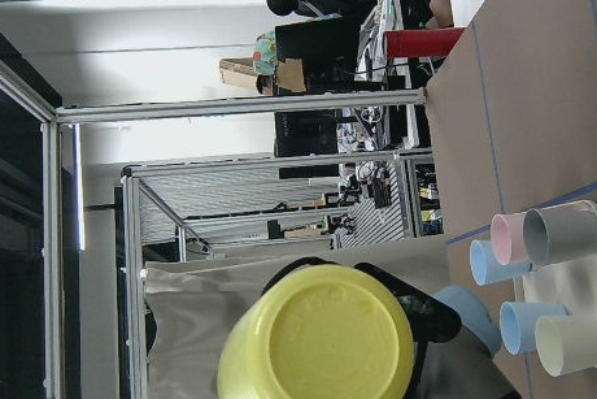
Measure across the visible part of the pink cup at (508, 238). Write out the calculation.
Physical span: about 7.0 cm
Opposite edges: (507, 214), (510, 262)
Span in the image = sqrt((510 - 507)^2 + (262 - 214)^2) = 48 px
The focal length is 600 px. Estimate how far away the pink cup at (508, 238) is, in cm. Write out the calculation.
Depth = focal length * physical span / span in the image = 600 * 7.0 / 48 = 87.5 cm
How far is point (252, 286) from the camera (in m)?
1.98
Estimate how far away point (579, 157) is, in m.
0.82
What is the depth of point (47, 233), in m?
1.35
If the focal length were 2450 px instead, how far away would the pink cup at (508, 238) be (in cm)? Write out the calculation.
Depth = focal length * physical span / span in the image = 2450 * 7.0 / 48 = 357.3 cm
